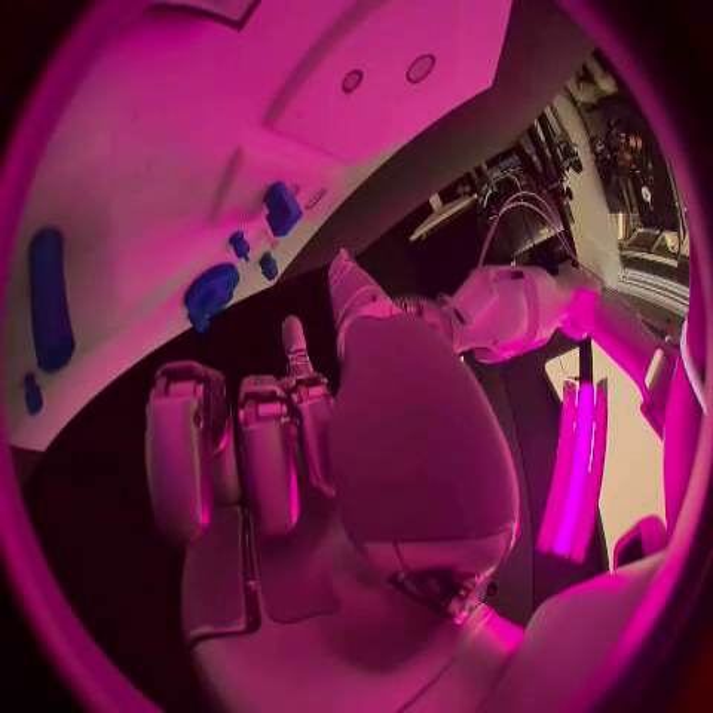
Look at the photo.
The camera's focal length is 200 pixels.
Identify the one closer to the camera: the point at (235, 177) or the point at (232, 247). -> The point at (235, 177).
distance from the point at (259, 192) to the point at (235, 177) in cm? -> 2.6 centimeters.
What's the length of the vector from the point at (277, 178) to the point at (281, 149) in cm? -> 2.2 centimeters.
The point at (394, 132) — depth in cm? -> 13.6 centimeters.
